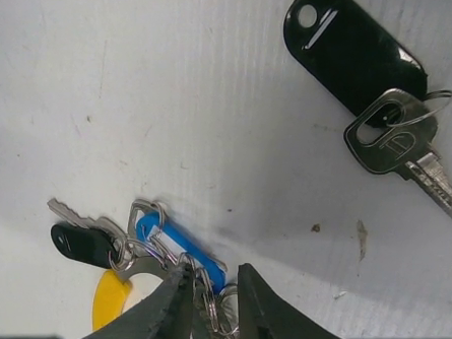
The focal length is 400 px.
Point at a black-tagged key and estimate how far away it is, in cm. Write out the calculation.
Position in the image: (340, 44)
Edge pixels: (295, 1), (388, 89)
Size in the image = sqrt((388 - 295)**2 + (89 - 1)**2) = 128 px
Real size ~ 3.9 cm
Depth = focal length * real size / size in the image = 400 * 3.9 / 128 = 12.2 cm
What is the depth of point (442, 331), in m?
0.138
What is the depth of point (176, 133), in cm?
15.8
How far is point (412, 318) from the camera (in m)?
0.141
